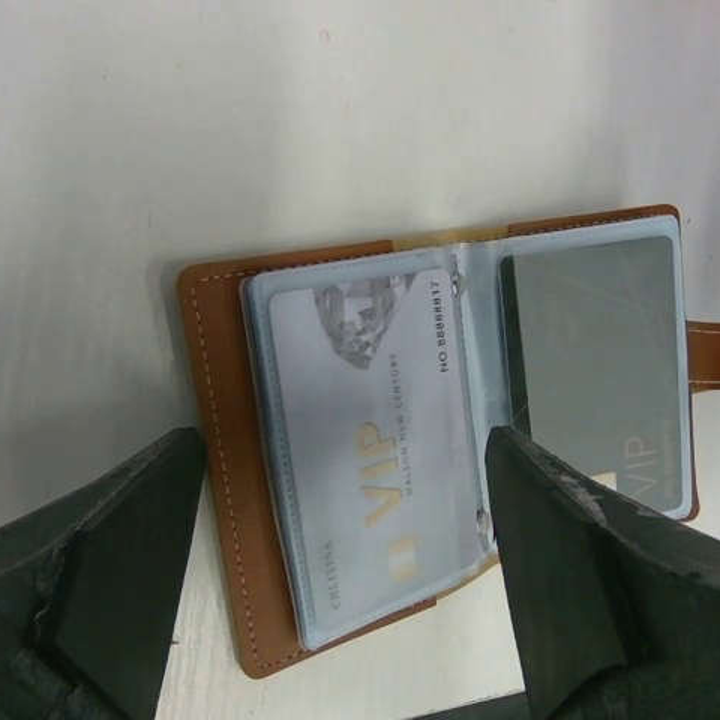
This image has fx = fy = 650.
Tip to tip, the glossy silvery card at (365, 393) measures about 89 millimeters.
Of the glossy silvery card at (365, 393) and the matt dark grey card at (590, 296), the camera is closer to the glossy silvery card.
